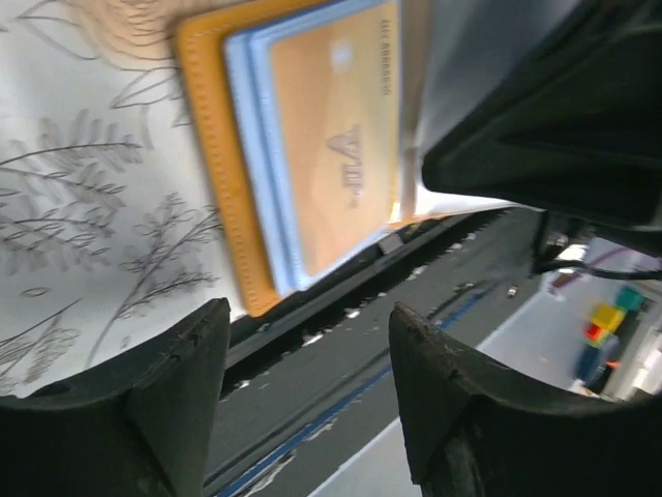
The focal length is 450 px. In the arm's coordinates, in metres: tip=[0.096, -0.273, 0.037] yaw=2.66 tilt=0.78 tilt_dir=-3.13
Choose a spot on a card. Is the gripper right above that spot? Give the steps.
Card: pixel (337, 145)
Spot straight below the gripper: (267, 281)
Error right in the image ~ 0.029 m
Error up in the image ~ 0.046 m
Image right, in the arm's axes = (cos(yaw), sin(yaw)) = (cos(2.66), sin(2.66)) = (-0.886, 0.463)
Image up, in the arm's axes = (-sin(yaw), cos(yaw)) = (-0.463, -0.886)
Move = error right * image right + error up * image up = 0.029 * (-0.886, 0.463) + 0.046 * (-0.463, -0.886) = (-0.047, -0.027) m
Target = tip + move = (0.096, -0.273) + (-0.047, -0.027) = (0.049, -0.300) m
Length of the move = sqrt((-0.047)**2 + (-0.027)**2) = 0.054 m
Lined up (within 0.02 m)? 0.054 >= 0.02, so no
